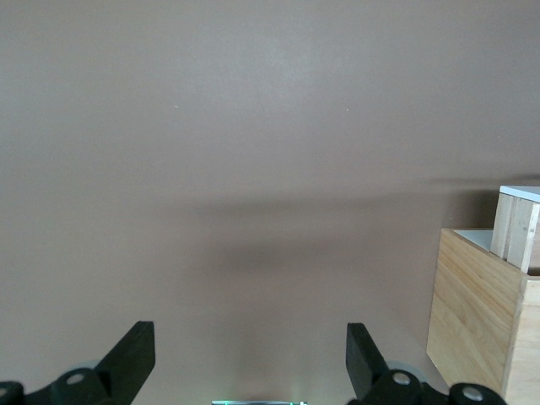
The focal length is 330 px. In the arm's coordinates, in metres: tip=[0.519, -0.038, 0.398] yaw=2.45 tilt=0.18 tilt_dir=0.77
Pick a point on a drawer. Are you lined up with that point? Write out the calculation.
Drawer: at (516, 224)
Where the gripper would land: (270, 180)
Gap right in the picture ≈ 0.328 m
Gap up in the picture ≈ -0.041 m
Picture right, in the arm's axes = (cos(yaw), sin(yaw)) = (cos(2.45), sin(2.45)) = (-0.770, 0.638)
Picture up, in the arm's axes = (-sin(yaw), cos(yaw)) = (-0.638, -0.770)
Move = gap right * picture right + gap up * picture up = 0.328 * (-0.770, 0.638) + (-0.041) * (-0.638, -0.770) = (-0.226, 0.241) m
New position = tip + move = (0.519, -0.038) + (-0.226, 0.241) = (0.293, 0.203) m
Distance to move = sqrt((-0.226)^2 + 0.241^2) = 0.330 m
Lined up (within 0.02 m)? 0.330 >= 0.02, so no
